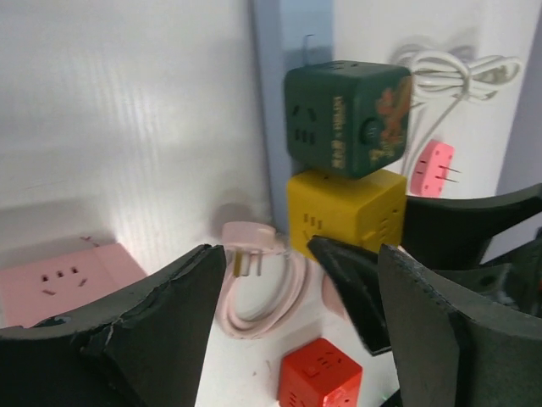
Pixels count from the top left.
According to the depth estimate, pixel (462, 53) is 39.6 cm from the camera.
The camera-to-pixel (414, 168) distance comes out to 40.1 cm.
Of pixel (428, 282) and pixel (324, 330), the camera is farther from pixel (324, 330).
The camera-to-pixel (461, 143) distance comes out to 45.6 cm.
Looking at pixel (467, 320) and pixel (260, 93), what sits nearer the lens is pixel (467, 320).
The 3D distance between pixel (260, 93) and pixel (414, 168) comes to 22.5 cm.
